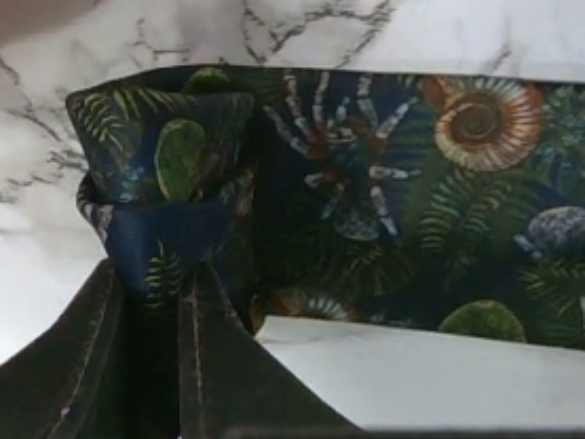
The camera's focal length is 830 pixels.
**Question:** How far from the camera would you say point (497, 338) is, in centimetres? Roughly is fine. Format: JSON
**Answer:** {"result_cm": 17}

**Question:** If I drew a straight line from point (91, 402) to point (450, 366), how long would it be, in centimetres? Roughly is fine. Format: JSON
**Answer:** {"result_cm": 11}

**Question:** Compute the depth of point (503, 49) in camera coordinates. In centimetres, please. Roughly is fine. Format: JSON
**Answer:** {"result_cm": 16}

